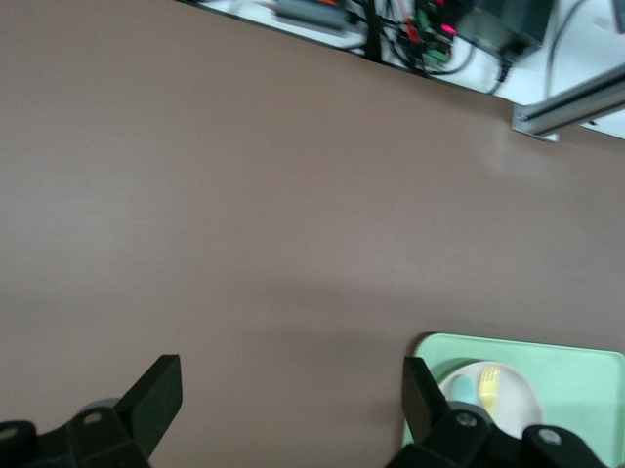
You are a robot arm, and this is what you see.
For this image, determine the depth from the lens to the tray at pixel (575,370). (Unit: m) approximately 0.557 m
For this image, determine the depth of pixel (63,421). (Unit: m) approximately 0.387 m
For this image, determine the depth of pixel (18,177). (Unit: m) approximately 0.388 m
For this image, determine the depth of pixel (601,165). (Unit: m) approximately 0.596 m
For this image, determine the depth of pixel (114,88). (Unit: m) approximately 0.417 m
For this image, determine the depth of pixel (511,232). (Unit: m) approximately 0.546 m
